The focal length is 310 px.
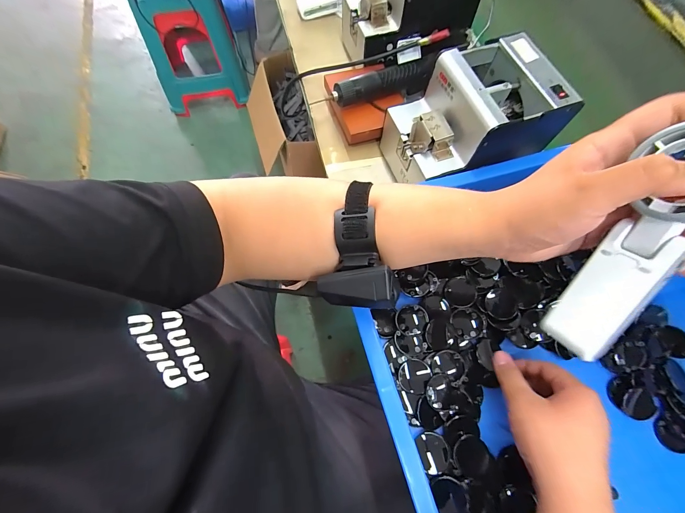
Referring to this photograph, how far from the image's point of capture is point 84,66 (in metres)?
1.53

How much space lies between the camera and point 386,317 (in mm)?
411

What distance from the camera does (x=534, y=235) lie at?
223mm

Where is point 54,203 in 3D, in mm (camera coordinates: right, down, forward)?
(-198, -36, 211)

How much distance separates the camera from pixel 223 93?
54.30 inches

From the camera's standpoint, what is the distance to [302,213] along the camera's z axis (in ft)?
0.90

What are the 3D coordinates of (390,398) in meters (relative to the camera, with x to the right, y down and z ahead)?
(0.048, 0.143, 0.309)

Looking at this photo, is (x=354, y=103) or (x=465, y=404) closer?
(x=465, y=404)

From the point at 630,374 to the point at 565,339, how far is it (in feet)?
0.67

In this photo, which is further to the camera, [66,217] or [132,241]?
[132,241]

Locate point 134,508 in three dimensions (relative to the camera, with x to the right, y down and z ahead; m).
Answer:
(-0.106, 0.128, 0.156)

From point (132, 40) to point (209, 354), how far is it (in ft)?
6.73

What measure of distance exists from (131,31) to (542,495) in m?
2.30

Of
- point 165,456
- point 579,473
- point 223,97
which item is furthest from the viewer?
point 223,97

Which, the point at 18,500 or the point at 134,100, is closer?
the point at 18,500

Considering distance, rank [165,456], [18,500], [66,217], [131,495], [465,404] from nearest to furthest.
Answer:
1. [18,500]
2. [131,495]
3. [165,456]
4. [66,217]
5. [465,404]

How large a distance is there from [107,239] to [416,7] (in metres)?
0.51

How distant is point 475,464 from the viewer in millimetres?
318

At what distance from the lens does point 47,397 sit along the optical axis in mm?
156

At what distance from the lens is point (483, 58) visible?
1.282 feet

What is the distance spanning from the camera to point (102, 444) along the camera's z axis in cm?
15.6

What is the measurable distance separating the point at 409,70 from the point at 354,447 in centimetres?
55.7
